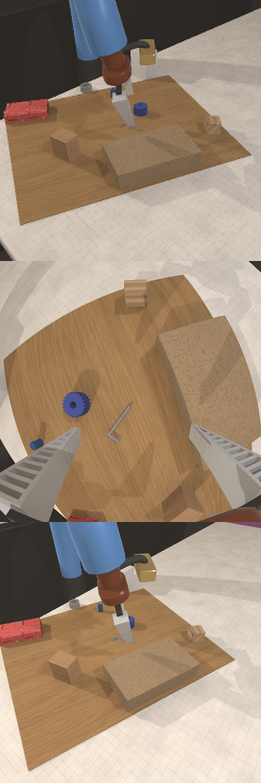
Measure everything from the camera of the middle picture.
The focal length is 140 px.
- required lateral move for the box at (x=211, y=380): right
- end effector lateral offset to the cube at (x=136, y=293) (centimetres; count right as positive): 0.5
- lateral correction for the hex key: left
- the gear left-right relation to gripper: left
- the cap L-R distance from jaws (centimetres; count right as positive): -16.2
